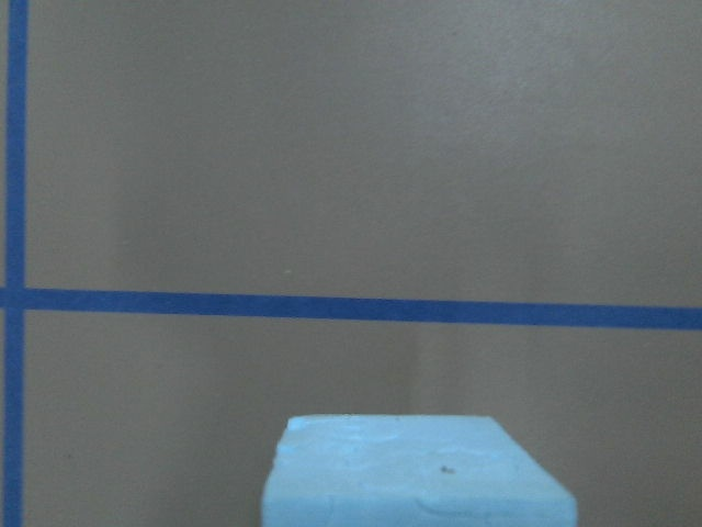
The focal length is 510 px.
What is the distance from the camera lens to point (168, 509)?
0.765 ft

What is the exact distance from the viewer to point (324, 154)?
0.233 m

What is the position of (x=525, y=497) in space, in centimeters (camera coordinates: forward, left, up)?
(10.2, -3.5, -4.8)

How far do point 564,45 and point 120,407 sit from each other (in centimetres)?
26.3

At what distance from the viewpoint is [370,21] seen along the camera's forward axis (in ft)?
0.766

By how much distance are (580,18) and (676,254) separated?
114 millimetres

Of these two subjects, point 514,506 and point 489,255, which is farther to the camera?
point 489,255

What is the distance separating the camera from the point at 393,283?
22.9 cm

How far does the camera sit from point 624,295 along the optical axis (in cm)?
22.3

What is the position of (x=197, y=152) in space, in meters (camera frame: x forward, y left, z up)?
(0.237, 0.072, 0.051)

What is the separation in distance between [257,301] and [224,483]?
8.5 cm

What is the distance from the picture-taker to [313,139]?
0.234 m

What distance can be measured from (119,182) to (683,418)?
0.907 feet

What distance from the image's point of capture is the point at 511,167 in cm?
22.7

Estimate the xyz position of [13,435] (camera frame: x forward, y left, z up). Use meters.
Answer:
(0.239, 0.160, -0.082)

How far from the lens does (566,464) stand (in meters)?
0.222

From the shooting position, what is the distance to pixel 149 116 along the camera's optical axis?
0.239m

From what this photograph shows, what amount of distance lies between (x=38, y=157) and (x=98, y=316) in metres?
0.082

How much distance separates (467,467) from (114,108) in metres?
0.222

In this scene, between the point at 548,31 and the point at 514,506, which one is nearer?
the point at 514,506
